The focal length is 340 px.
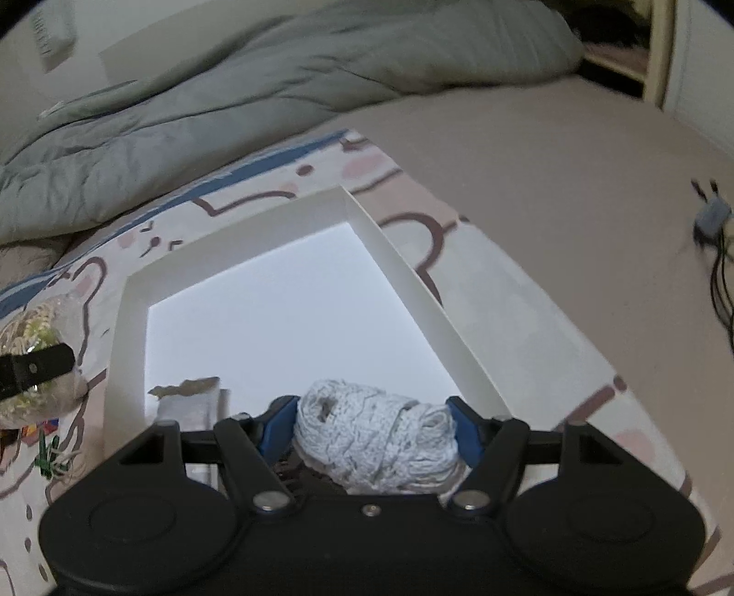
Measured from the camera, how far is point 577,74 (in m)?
0.744

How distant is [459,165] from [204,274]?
37.7 centimetres

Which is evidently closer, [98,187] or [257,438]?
[257,438]

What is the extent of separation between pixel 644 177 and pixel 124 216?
0.993 m

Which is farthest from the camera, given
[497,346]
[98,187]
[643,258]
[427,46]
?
[427,46]

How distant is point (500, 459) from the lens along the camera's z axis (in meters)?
0.070

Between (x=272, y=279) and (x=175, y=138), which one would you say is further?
(x=175, y=138)

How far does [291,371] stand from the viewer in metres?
0.273

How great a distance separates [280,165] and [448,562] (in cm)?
56.2

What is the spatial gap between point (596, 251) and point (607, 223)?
0.070 m

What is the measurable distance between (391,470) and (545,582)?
83mm

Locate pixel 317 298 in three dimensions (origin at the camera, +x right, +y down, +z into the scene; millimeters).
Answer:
(-53, -20, 319)

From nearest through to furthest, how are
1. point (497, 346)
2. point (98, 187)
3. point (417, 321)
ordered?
point (497, 346), point (417, 321), point (98, 187)

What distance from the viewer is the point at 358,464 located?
0.116 meters

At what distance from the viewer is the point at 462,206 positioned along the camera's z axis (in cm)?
39.4

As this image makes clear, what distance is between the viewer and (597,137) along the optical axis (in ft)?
1.628

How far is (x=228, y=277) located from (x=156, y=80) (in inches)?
30.41

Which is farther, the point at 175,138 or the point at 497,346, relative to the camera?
the point at 175,138

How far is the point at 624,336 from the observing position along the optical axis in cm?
25.6

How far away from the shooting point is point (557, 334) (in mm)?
241

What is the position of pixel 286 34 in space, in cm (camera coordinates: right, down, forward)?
(-24.1, -79.0, 67.9)

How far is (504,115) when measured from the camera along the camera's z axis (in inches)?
22.37

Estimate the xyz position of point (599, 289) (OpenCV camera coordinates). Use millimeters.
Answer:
(228, -31, 292)
